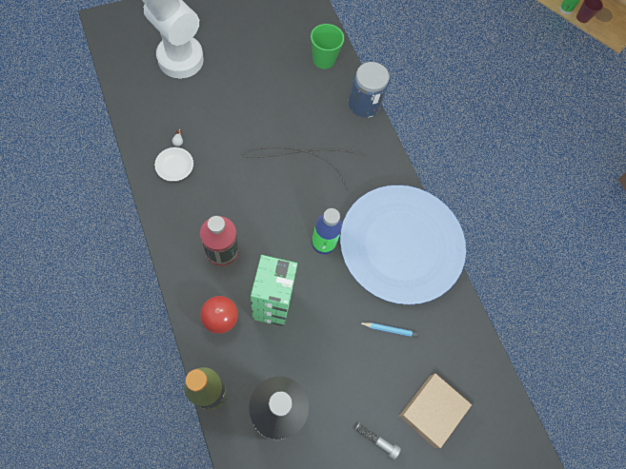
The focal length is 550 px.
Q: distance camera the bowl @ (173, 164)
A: Close to 118.1 cm.
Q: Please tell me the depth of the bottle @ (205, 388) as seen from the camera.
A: Somewhere near 83.3 cm.
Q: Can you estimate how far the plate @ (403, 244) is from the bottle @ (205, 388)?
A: Estimated: 52.8 cm.
